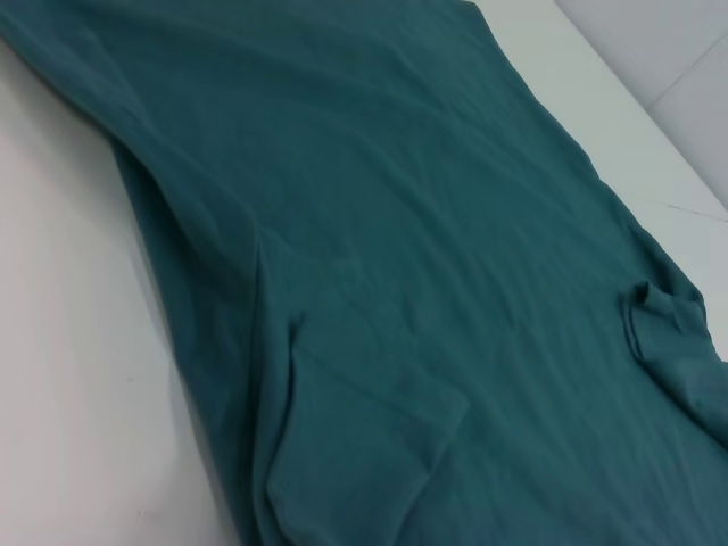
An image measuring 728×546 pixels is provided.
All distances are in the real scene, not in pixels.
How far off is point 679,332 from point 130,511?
16.31 inches

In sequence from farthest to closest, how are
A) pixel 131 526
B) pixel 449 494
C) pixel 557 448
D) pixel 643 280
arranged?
1. pixel 643 280
2. pixel 557 448
3. pixel 449 494
4. pixel 131 526

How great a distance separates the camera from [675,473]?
0.39 m

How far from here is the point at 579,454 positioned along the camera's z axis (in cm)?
35.2

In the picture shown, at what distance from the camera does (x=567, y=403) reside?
1.231ft

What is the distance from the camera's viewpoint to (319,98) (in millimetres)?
445

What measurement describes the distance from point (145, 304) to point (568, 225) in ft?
1.19

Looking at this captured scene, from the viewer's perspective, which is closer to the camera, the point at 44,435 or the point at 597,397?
the point at 44,435

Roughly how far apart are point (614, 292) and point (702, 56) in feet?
1.88

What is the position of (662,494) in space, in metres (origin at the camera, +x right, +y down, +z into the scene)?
(0.163, 0.116, 0.373)

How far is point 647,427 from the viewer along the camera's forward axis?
408 millimetres

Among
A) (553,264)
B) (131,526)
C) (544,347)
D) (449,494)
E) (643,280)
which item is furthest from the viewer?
(643,280)

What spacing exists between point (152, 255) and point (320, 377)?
0.08 metres

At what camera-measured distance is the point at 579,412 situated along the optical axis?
0.38m

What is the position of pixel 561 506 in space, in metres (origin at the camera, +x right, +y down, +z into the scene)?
(0.093, 0.104, 0.318)

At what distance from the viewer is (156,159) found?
0.29 m

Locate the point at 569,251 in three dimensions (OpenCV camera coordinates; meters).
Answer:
(0.153, -0.019, 0.502)

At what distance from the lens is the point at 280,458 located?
0.764 feet

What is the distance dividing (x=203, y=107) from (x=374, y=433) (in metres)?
0.20

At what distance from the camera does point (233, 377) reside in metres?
0.25

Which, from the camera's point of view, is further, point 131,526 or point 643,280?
point 643,280

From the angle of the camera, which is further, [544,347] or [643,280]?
[643,280]

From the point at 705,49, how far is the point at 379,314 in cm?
79.2
